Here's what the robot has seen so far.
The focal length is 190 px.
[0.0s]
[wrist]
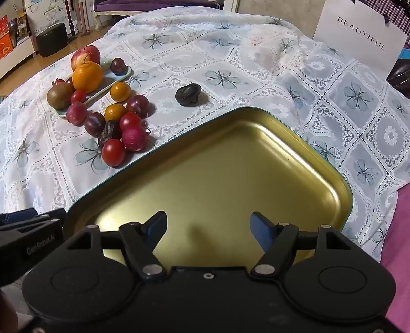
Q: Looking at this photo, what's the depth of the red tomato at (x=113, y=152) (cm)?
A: 21 cm.
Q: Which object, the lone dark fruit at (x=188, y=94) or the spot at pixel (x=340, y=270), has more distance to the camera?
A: The lone dark fruit at (x=188, y=94).
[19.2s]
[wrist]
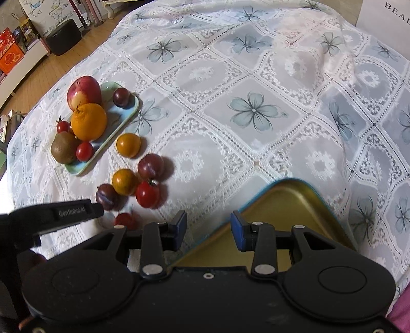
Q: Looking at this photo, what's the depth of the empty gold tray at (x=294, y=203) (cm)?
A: 21 cm.
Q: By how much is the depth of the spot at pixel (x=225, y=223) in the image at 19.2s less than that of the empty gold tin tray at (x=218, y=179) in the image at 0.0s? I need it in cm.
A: 3 cm.
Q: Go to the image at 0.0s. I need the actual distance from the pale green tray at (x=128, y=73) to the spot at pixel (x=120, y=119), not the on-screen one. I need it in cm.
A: 16 cm.
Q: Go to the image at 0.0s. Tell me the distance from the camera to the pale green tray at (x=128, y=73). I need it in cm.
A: 34 cm.
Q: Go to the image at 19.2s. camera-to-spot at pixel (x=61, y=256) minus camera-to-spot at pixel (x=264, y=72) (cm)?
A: -25 cm.
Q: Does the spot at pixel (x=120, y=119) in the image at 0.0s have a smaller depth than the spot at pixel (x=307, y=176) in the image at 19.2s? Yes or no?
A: No.
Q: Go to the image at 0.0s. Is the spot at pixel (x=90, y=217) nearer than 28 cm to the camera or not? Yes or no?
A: Yes.
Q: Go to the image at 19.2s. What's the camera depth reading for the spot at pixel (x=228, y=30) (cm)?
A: 32 cm.
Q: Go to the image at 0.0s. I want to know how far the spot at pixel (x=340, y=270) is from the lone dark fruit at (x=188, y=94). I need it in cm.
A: 27 cm.
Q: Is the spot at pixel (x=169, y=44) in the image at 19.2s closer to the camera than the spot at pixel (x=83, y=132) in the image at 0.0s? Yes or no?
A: No.
